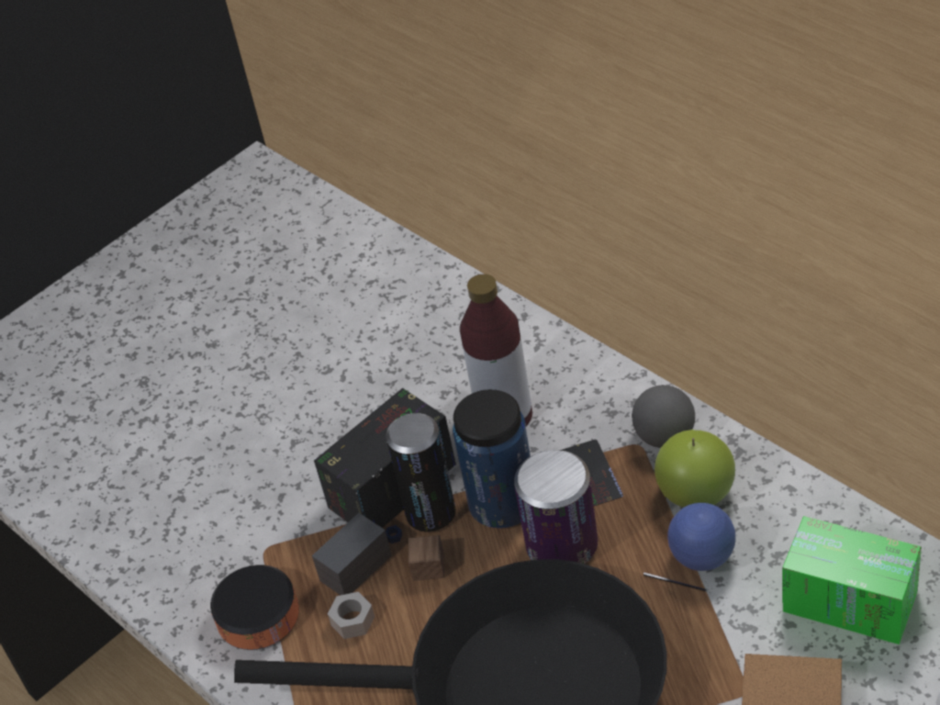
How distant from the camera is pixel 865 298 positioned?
2.842 m

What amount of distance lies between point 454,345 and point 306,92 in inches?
60.38

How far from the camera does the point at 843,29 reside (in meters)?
3.339

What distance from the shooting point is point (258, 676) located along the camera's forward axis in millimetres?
1646

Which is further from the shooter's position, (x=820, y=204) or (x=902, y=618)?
(x=820, y=204)

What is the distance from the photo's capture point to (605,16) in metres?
3.468

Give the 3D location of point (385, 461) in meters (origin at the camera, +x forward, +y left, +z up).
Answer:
(1.793, 0.087, -0.111)

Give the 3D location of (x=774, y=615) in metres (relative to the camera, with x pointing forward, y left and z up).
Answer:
(1.697, -0.294, -0.254)

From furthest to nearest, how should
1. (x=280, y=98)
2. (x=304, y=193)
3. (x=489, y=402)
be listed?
1. (x=280, y=98)
2. (x=304, y=193)
3. (x=489, y=402)

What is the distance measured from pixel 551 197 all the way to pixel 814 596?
155.3cm

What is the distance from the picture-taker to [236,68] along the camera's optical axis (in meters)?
2.234

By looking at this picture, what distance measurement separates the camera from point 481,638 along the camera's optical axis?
67.65 inches

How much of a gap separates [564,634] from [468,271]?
541 millimetres

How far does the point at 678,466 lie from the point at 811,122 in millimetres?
1560

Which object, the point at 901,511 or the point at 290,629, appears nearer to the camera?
the point at 290,629

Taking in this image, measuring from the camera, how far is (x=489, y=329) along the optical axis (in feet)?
5.893

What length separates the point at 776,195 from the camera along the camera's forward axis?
3042 millimetres

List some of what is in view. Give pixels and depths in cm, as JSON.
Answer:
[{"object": "block", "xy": [352, 555], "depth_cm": 176.1}, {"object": "can", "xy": [556, 507], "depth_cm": 168.8}]
